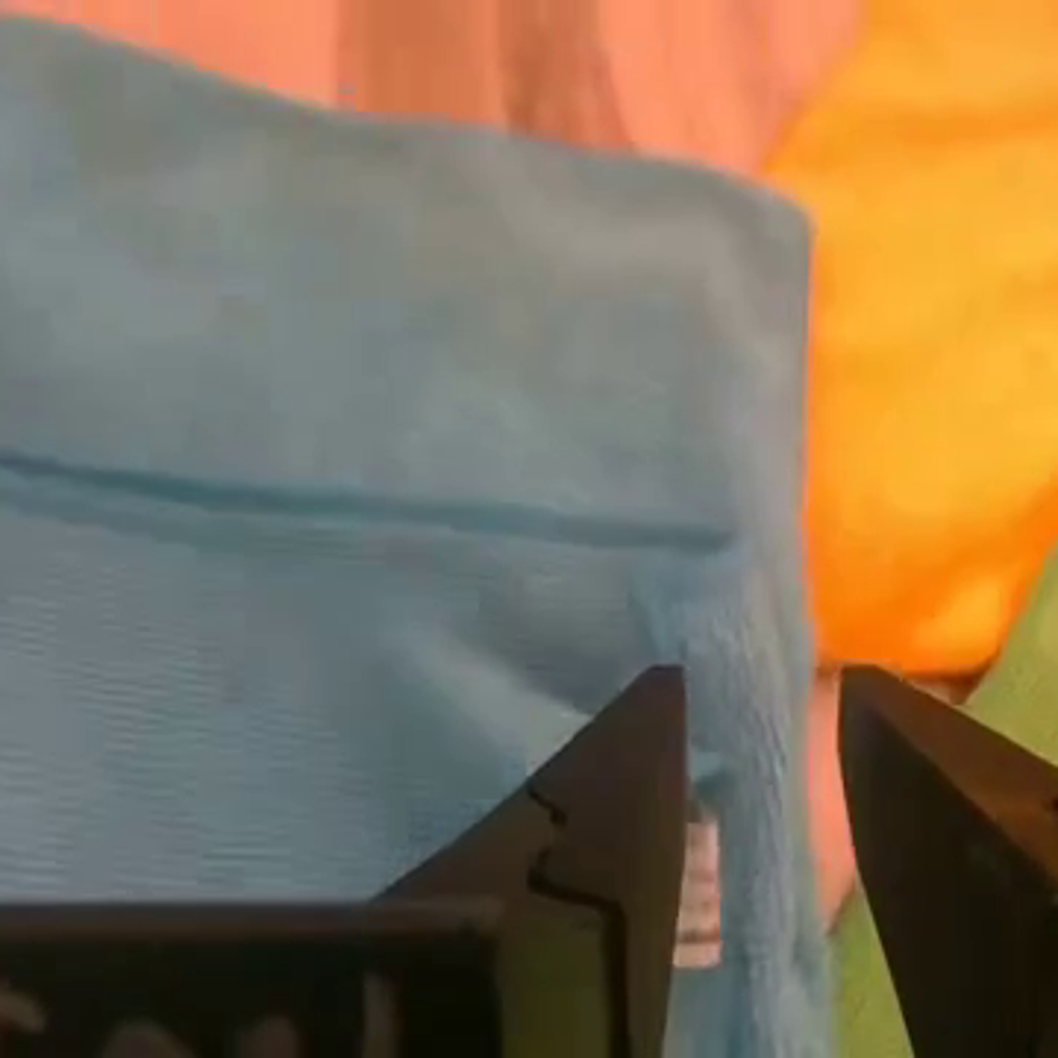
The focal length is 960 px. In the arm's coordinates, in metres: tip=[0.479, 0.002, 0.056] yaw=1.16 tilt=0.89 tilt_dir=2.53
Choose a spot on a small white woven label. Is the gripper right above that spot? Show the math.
Small white woven label: pixel (697, 936)
Going straight down, the gripper lands at: (635, 825)
Error right in the picture: about 0.010 m
Error up in the picture: about -0.018 m
Picture right, in the arm's axes = (cos(yaw), sin(yaw)) = (cos(1.16), sin(1.16)) = (0.399, 0.917)
Picture up, in the arm's axes = (-sin(yaw), cos(yaw)) = (-0.917, 0.399)
Move = error right * picture right + error up * picture up = 0.010 * (0.399, 0.917) + (-0.018) * (-0.917, 0.399) = (0.020, 0.002) m
Target = tip + move = (0.479, 0.002) + (0.020, 0.002) = (0.499, 0.004) m
Distance to move = sqrt(0.020^2 + 0.002^2) = 0.02010 m
Lined up (within 0.02 m)? 0.02010 >= 0.02, so no
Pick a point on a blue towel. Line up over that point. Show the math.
Blue towel: pixel (265, 407)
Going straight down, the gripper lands at: (635, 825)
Error right in the picture: about -0.077 m
Error up in the picture: about 0.080 m
Picture right, in the arm's axes = (cos(yaw), sin(yaw)) = (cos(1.16), sin(1.16)) = (0.399, 0.917)
Picture up, in the arm's axes = (-sin(yaw), cos(yaw)) = (-0.917, 0.399)
Move = error right * picture right + error up * picture up = -0.077 * (0.399, 0.917) + 0.080 * (-0.917, 0.399) = (-0.104, -0.039) m
Target = tip + move = (0.479, 0.002) + (-0.104, -0.039) = (0.375, -0.037) m
Distance to move = sqrt((-0.104)^2 + (-0.039)^2) = 0.111 m
Lined up before the move (within 0.02 m)? 0.111 >= 0.02, so no
